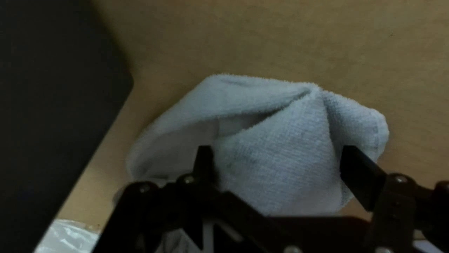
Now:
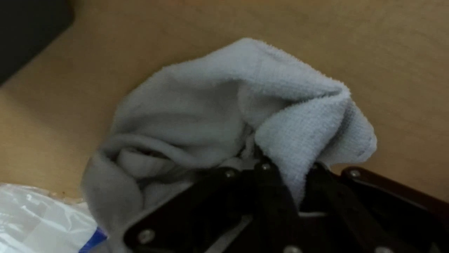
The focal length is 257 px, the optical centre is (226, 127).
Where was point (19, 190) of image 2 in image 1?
[59, 224]
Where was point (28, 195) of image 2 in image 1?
[67, 229]
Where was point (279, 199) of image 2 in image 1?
on the gripper
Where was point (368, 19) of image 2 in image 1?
[384, 87]
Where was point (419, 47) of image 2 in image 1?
[431, 108]
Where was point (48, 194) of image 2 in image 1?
[85, 227]
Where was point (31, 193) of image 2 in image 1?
[69, 227]
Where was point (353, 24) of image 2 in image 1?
[370, 91]
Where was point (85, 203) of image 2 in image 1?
hidden
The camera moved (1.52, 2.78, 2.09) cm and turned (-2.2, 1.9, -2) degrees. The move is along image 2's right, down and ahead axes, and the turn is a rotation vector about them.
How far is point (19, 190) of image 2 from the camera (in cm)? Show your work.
Match in image 1: (59, 224)
Lens distortion: small
Corrected for the turn = (59, 224) rotated by (2.2, -1.9, 2) degrees = (46, 209)
Parallax in x = 46 - 19 = 27 px
Pixels from centre = 46 - 226 = -180 px
Depth = (focal length · move right - pixels from centre · move ahead) / parallax = (257 · 1.52 - (-180) · 2.09) / 27 = (390.64 - (-376.2)) / 27 = 766.84 / 27 = 28.4 cm
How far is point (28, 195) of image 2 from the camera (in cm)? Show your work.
Match in image 1: (67, 229)
Lens distortion: small
Corrected for the turn = (67, 229) rotated by (2.2, -1.9, 2) degrees = (54, 214)
Parallax in x = 54 - 28 = 26 px
Pixels from centre = 54 - 226 = -172 px
Depth = (focal length · move right - pixels from centre · move ahead) / parallax = (257 · 1.52 - (-172) · 2.09) / 26 = (390.64 - (-359.48)) / 26 = 750.12 / 26 = 28.9 cm
